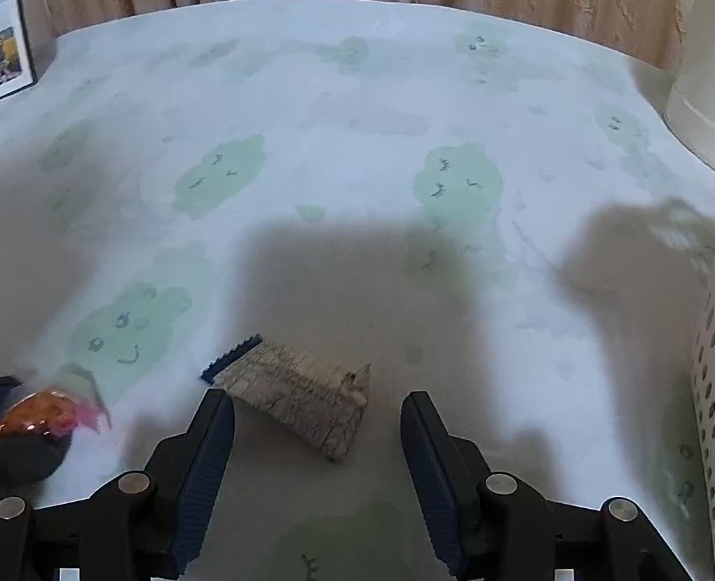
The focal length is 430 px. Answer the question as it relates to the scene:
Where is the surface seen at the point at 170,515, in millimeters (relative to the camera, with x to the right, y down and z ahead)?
(-33, 41, 66)

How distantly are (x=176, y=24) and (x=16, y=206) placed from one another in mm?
294

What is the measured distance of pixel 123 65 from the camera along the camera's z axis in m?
0.353

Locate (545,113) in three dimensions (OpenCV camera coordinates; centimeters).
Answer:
(12.8, -11.6, 25.2)

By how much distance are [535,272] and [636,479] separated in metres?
0.089

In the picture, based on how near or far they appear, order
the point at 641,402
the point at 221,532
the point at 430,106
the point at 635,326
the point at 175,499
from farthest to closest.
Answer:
the point at 430,106, the point at 635,326, the point at 641,402, the point at 221,532, the point at 175,499

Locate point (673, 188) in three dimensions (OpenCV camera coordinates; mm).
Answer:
(196, -61, 207)

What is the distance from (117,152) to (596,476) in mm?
298

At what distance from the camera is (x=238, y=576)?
0.095 meters

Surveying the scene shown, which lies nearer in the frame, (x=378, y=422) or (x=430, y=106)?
(x=378, y=422)

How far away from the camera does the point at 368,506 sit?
0.109 m

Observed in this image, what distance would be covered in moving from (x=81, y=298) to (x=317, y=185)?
121mm

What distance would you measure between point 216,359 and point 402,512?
0.261ft

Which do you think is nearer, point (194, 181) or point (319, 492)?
point (319, 492)

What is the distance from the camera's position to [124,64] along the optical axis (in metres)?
0.356

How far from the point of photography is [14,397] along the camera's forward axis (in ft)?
0.414

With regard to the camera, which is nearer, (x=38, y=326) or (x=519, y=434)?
(x=519, y=434)

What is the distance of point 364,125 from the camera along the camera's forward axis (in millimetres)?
238

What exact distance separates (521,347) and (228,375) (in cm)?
10.0

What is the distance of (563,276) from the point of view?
6.41 inches

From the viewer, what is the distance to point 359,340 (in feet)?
0.479

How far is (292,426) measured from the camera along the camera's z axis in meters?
0.122

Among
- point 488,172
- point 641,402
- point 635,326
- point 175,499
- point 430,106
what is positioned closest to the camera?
point 175,499
